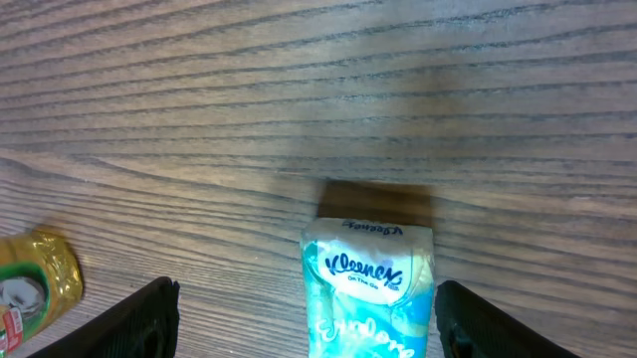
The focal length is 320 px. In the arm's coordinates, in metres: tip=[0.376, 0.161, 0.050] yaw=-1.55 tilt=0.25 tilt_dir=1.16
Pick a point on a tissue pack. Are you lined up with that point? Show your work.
Tissue pack: pixel (370, 289)
Spot straight below the gripper: (335, 241)
Error right in the picture ~ 0.015 m
Error up in the picture ~ -0.016 m
Picture right, in the arm's axes = (cos(yaw), sin(yaw)) = (cos(-1.55), sin(-1.55)) = (0.021, -1.000)
Picture up, in the arm's axes = (-sin(yaw), cos(yaw)) = (1.000, 0.021)
Move = error right * picture right + error up * picture up = 0.015 * (0.021, -1.000) + (-0.016) * (1.000, 0.021) = (-0.016, -0.015) m
Target = tip + move = (0.376, 0.161) + (-0.016, -0.015) = (0.360, 0.146) m
Length of the move = sqrt((-0.016)**2 + (-0.015)**2) = 0.022 m
Lined up (within 0.02 m)? 0.022 >= 0.02, so no
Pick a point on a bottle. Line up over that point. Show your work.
Bottle: pixel (30, 283)
Spot straight below the gripper: (335, 241)
Error right in the picture ~ -0.171 m
Error up in the picture ~ -0.050 m
Picture right, in the arm's axes = (cos(yaw), sin(yaw)) = (cos(-1.55), sin(-1.55)) = (0.021, -1.000)
Picture up, in the arm's axes = (-sin(yaw), cos(yaw)) = (1.000, 0.021)
Move = error right * picture right + error up * picture up = -0.171 * (0.021, -1.000) + (-0.050) * (1.000, 0.021) = (-0.054, 0.170) m
Target = tip + move = (0.376, 0.161) + (-0.054, 0.170) = (0.322, 0.331) m
Length of the move = sqrt((-0.054)**2 + 0.170**2) = 0.178 m
Already lined up (within 0.02 m)? 0.178 >= 0.02, so no
